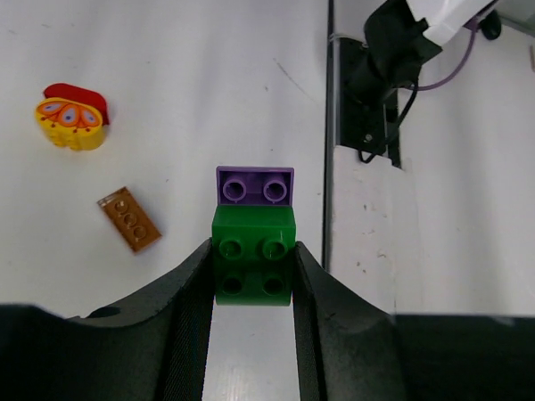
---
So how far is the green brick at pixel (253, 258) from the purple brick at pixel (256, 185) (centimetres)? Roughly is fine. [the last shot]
Best guess: 3 centimetres.
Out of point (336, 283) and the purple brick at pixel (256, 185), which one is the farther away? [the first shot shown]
Farther: the purple brick at pixel (256, 185)
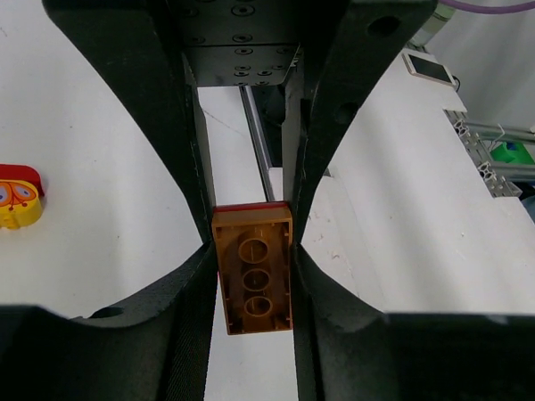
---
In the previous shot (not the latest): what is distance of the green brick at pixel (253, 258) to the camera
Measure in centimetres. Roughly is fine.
14 centimetres or so.
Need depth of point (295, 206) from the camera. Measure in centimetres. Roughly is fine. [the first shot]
Close to 44 centimetres.
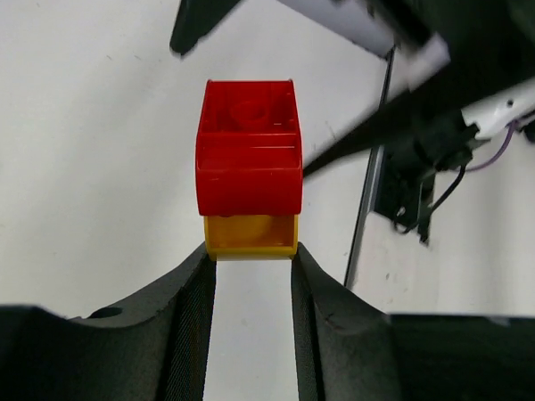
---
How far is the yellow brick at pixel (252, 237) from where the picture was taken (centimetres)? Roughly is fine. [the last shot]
That's 12 centimetres.
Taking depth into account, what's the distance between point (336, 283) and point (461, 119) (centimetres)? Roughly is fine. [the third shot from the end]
I'd say 62 centimetres.
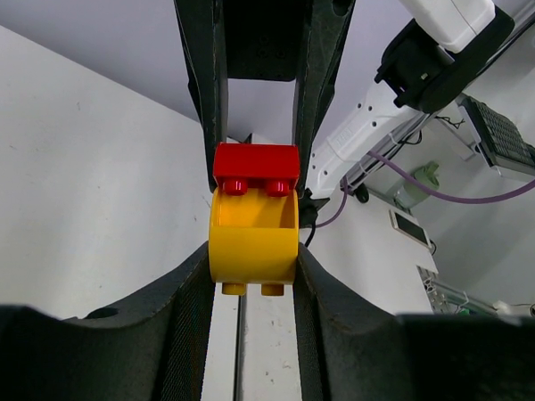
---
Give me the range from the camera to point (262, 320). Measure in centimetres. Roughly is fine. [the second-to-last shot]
About 40 centimetres.
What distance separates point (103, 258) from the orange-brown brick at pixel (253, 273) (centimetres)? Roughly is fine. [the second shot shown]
Around 29 centimetres.
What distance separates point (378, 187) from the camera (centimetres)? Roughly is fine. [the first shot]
49 centimetres, roughly.
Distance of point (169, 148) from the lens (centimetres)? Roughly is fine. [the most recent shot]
Close to 67 centimetres.
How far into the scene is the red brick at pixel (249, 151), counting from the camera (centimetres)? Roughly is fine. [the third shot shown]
Maybe 11 centimetres.
